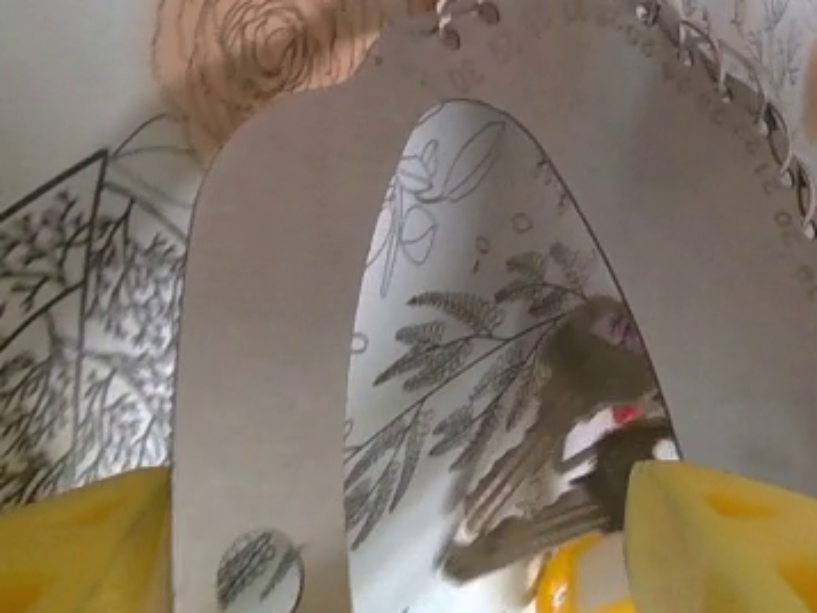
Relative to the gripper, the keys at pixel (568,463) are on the right.
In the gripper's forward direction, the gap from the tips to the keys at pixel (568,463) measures 7.4 cm.
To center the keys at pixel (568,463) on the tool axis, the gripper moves 3.5 cm to the right and 6.5 cm down.
